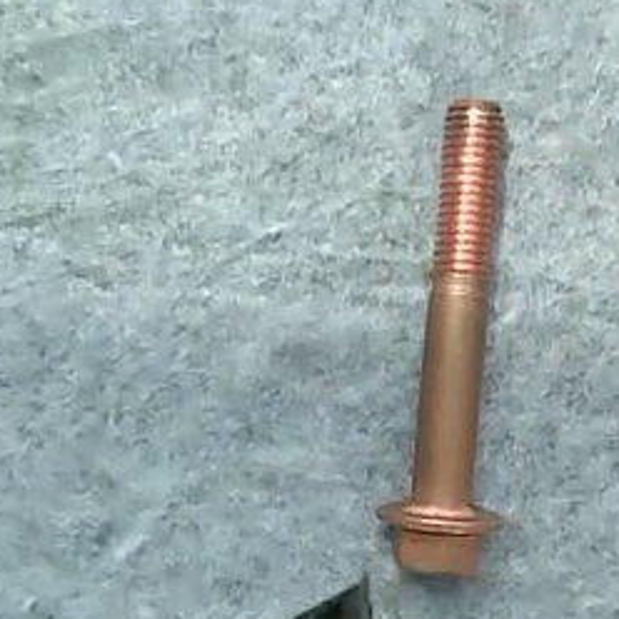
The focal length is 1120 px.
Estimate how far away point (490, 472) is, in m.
0.191
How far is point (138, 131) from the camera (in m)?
0.178
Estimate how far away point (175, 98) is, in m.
0.178
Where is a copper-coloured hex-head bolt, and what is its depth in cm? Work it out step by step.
Pixel: (438, 525)
Edges: (439, 572), (445, 118)
Size in the image = sqrt((445 - 439)**2 + (572 - 118)**2) = 454 px
True size ~ 7.3 cm
Depth = focal length * true size / size in the image = 1120 * 7.3 / 454 = 18.0 cm
